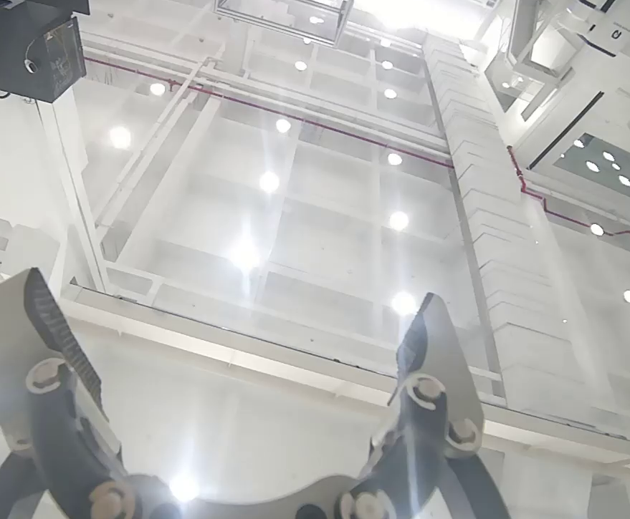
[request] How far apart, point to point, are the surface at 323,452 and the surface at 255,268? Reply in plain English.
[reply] The straight-line distance between the surface at 323,452 and the surface at 255,268 is 1694 millimetres.
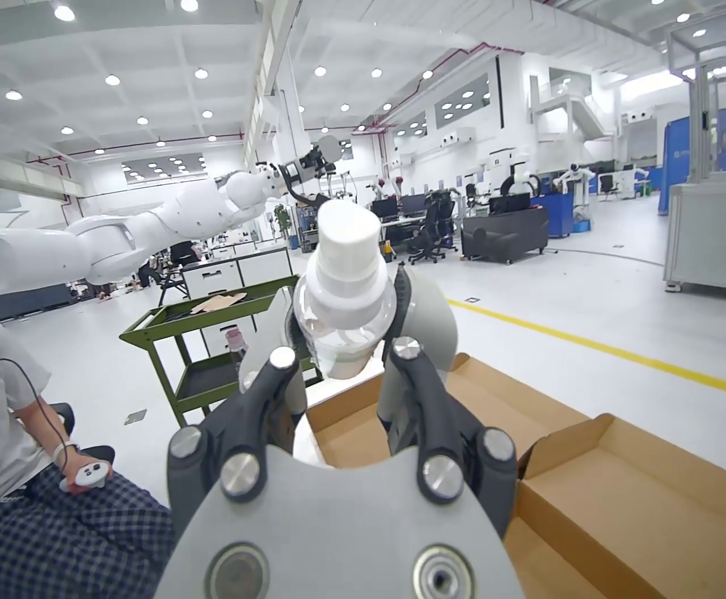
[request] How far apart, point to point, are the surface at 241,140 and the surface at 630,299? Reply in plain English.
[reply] The straight-line distance between the surface at 241,140 and the surface at 630,299 is 7530 millimetres.
